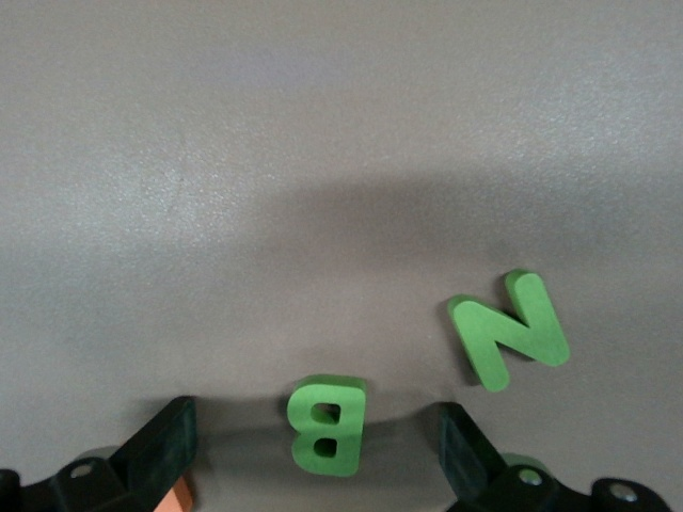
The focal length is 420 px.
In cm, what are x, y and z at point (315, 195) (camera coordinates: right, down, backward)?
(-0.9, -2.1, -13.2)

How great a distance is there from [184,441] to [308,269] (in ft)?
0.239

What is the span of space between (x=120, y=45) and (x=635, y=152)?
16.3 centimetres

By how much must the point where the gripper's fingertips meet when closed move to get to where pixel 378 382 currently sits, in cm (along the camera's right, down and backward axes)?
(2.2, -2.1, 2.5)

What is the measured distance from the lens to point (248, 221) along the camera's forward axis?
13.3cm

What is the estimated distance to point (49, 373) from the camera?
141 millimetres

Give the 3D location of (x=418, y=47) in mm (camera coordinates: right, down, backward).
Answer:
(23, -65, -125)

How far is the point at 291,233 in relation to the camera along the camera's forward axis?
13.3cm

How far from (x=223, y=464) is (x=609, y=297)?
0.143m

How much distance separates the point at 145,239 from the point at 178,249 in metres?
0.011

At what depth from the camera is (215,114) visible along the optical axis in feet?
0.422

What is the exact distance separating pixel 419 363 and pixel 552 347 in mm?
42

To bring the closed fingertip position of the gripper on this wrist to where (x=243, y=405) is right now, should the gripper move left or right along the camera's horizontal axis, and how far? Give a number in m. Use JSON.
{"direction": "left", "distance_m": 0.024}

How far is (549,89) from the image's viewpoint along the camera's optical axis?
12.6cm

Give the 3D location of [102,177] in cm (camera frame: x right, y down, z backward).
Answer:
(-7.8, -2.7, -13.2)

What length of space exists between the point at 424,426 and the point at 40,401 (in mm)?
133

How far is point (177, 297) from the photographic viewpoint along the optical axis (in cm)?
13.7

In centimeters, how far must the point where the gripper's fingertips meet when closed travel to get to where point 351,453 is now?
3.3

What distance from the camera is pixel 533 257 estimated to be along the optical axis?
0.437ft

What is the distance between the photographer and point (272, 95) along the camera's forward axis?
0.128 metres

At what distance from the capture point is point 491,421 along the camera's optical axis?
0.462 ft
